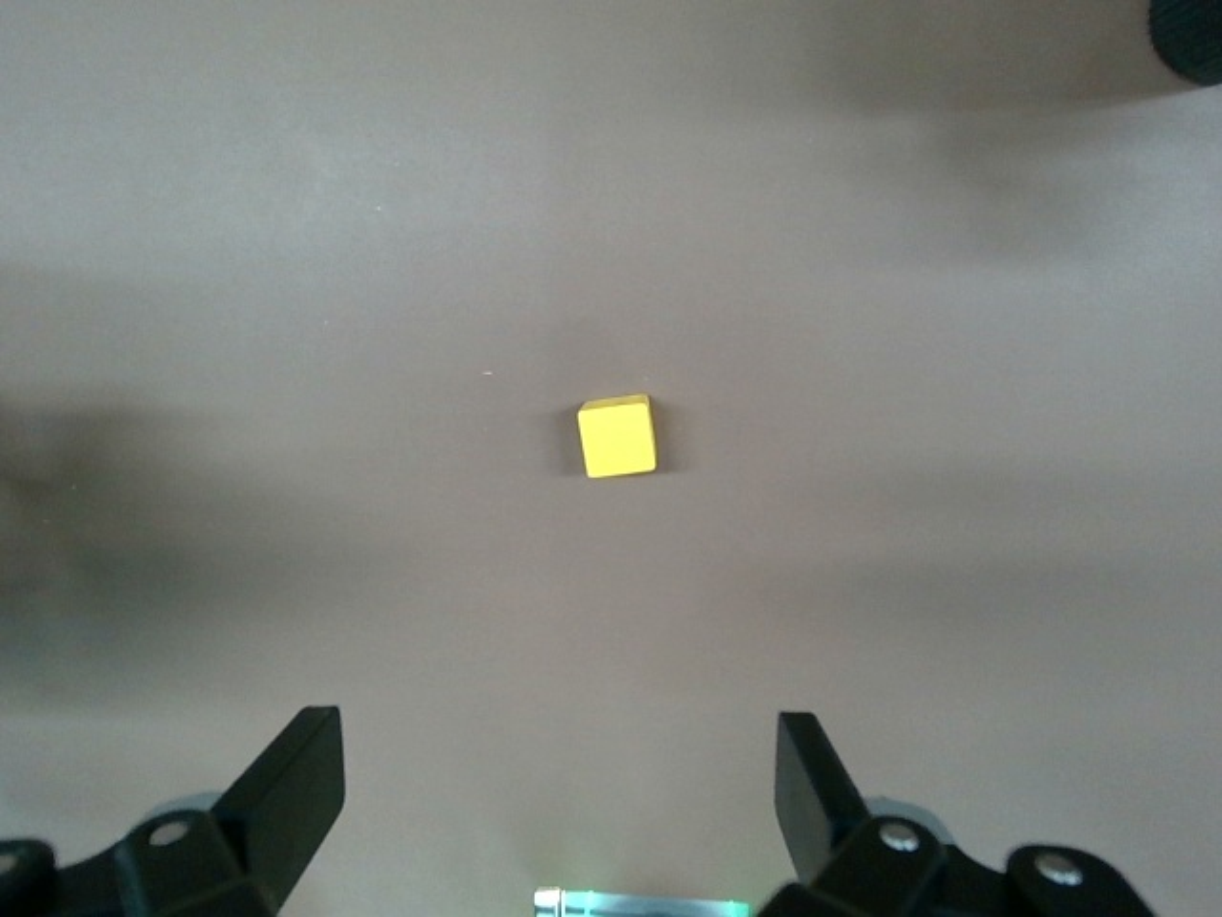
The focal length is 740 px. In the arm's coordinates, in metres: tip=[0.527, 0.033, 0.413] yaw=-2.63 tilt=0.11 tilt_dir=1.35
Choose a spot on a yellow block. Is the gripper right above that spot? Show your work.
Yellow block: pixel (617, 425)
Spot straight below the gripper: (635, 441)
Error right in the picture ≈ -0.012 m
Error up in the picture ≈ 0.012 m
Picture right, in the arm's axes = (cos(yaw), sin(yaw)) = (cos(-2.63), sin(-2.63)) = (-0.872, -0.490)
Picture up, in the arm's axes = (-sin(yaw), cos(yaw)) = (0.490, -0.872)
Move = error right × picture right + error up × picture up = -0.012 × (-0.872, -0.490) + 0.012 × (0.490, -0.872) = (0.016, -0.005) m
Target = tip + move = (0.527, 0.033) + (0.016, -0.005) = (0.543, 0.028) m
Length of the move = √(0.016² + (-0.005)²) = 0.017 m
Lined up (within 0.02 m)? 0.017 < 0.02, so yes
